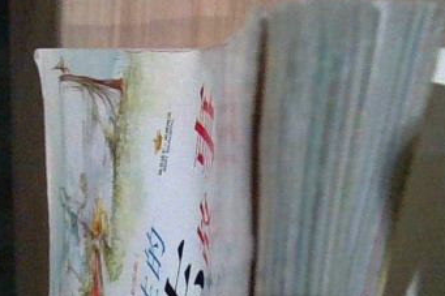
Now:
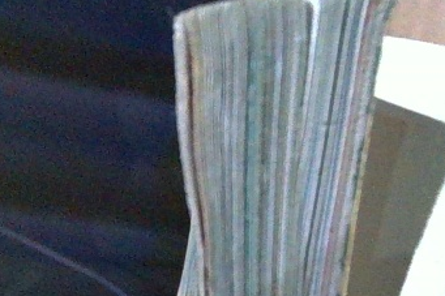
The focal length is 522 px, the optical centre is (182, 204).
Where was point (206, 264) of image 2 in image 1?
moved
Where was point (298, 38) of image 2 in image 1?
moved
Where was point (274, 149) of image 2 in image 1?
moved
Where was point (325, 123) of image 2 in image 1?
moved
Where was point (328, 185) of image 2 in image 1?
moved
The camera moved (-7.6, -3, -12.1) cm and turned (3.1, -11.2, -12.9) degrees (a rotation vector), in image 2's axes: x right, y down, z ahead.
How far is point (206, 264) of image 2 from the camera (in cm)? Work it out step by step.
Match in image 1: it moved, so can't triangulate
Depth by eye ≈ 6.2 cm
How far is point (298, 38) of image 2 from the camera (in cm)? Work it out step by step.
Match in image 1: it moved, so can't triangulate
Depth by eye ≈ 5.7 cm
